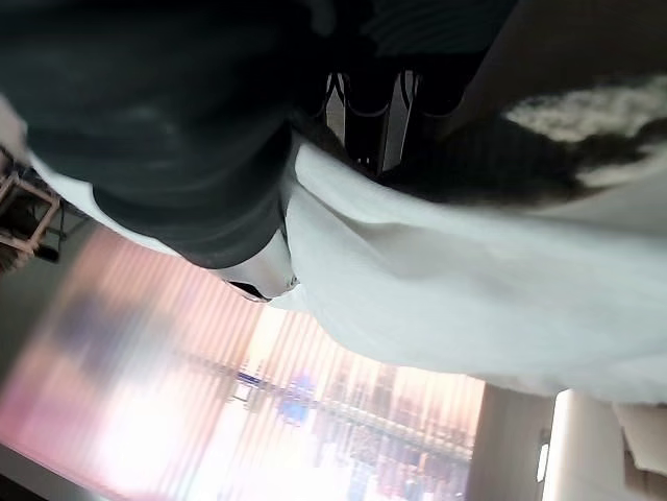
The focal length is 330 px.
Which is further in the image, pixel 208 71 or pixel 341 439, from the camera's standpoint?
pixel 341 439

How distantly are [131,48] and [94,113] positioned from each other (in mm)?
27

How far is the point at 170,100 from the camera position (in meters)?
0.10

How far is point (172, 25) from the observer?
0.09 metres

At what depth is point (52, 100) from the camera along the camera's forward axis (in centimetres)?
10.3

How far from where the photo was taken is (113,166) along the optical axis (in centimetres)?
12.2

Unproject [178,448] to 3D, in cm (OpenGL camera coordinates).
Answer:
(-72.0, -94.4, -171.4)

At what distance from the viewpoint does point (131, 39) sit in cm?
9.1

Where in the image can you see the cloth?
[470, 283]

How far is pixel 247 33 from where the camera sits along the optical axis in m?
0.11

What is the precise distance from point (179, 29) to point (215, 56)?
13mm

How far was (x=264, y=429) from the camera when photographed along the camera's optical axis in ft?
5.59

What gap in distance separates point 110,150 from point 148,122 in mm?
21

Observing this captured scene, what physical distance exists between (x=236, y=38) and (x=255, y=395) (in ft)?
6.05

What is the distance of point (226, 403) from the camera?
176.1 cm

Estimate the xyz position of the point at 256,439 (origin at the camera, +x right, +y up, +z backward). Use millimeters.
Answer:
(-310, -889, -1690)
